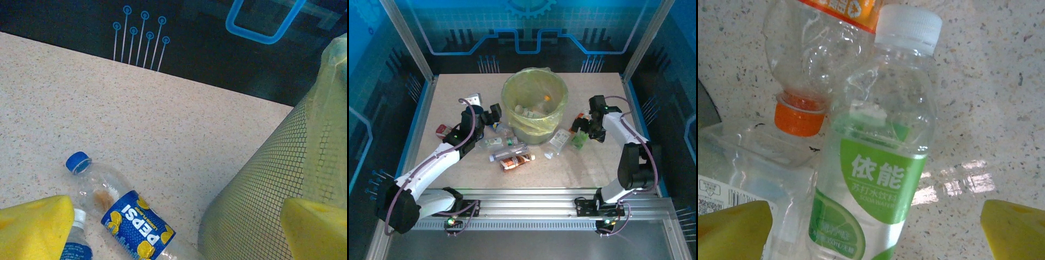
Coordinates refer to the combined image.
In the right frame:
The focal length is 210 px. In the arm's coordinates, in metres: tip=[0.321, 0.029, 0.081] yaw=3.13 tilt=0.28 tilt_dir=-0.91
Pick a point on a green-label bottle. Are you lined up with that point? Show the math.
Green-label bottle: pixel (877, 179)
Spot straight below the gripper: (880, 193)
Gap right in the image ≈ -0.001 m
Gap up in the image ≈ 0.008 m
Image right, in the arm's axes = (cos(yaw), sin(yaw)) = (cos(3.13), sin(3.13)) = (-1.000, 0.012)
Image up, in the arm's axes = (-sin(yaw), cos(yaw)) = (-0.012, -1.000)
Move = gap right * image right + gap up * image up = -0.001 * (-1.000, 0.012) + 0.008 * (-0.012, -1.000) = (0.001, -0.008) m
New position = tip + move = (0.321, 0.029) + (0.001, -0.008) = (0.322, 0.021) m
Length of the move = sqrt(0.001^2 + (-0.008)^2) = 0.008 m
Lined up (within 0.02 m)? 0.008 < 0.02, so yes
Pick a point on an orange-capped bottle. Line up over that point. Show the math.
Orange-capped bottle: pixel (815, 49)
Spot straight below the gripper: (880, 193)
Gap right in the image ≈ -0.031 m
Gap up in the image ≈ 0.071 m
Image right, in the arm's axes = (cos(yaw), sin(yaw)) = (cos(3.13), sin(3.13)) = (-1.000, 0.012)
Image up, in the arm's axes = (-sin(yaw), cos(yaw)) = (-0.012, -1.000)
Move = gap right * image right + gap up * image up = -0.031 * (-1.000, 0.012) + 0.071 * (-0.012, -1.000) = (0.030, -0.071) m
New position = tip + move = (0.321, 0.029) + (0.030, -0.071) = (0.351, -0.042) m
Length of the move = sqrt(0.030^2 + (-0.071)^2) = 0.077 m
Lined up to begin with (within 0.02 m)? 0.077 >= 0.02, so no
